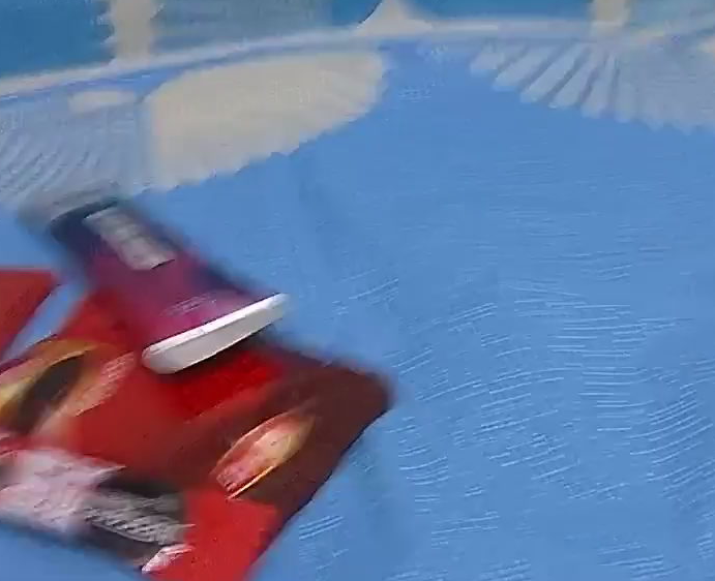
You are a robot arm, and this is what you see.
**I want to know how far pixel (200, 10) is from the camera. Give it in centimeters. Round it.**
41 centimetres

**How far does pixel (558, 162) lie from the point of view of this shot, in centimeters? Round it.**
31 centimetres

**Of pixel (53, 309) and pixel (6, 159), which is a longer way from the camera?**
pixel (6, 159)

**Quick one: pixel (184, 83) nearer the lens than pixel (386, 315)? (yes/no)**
no

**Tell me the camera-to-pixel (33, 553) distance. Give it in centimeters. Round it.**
16 centimetres

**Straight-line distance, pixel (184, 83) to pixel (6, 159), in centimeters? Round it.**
11 centimetres

